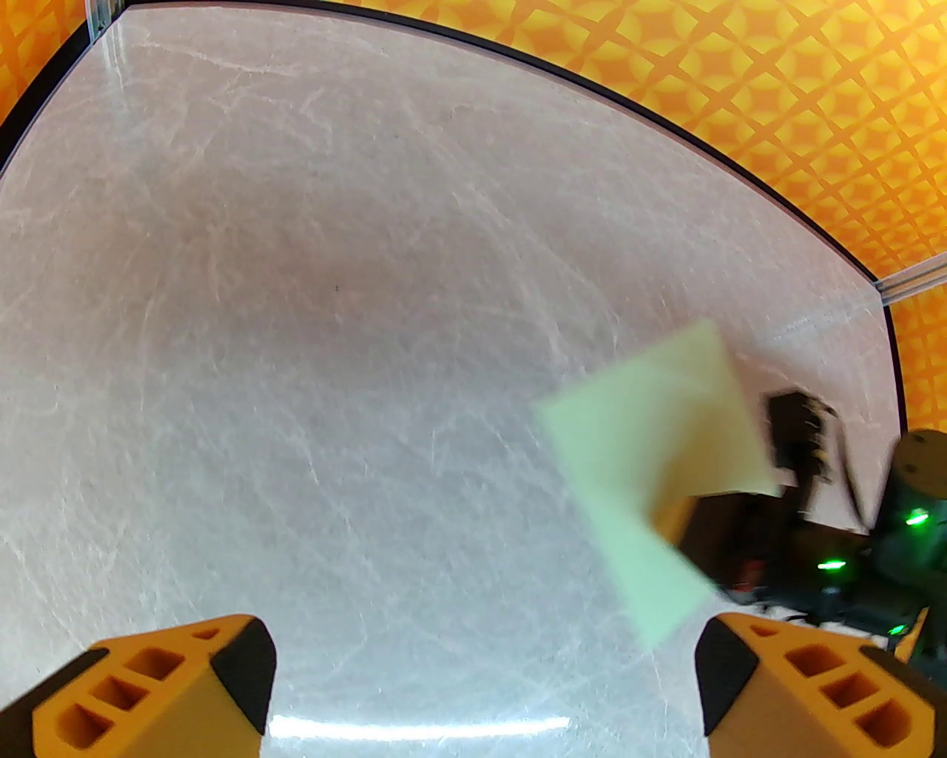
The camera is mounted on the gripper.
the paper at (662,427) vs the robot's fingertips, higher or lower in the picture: Higher.
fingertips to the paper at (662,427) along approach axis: 23 centimetres.
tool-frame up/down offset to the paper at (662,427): Down: 9 centimetres.
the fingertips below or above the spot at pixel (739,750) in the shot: Above.
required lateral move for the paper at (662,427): Right.
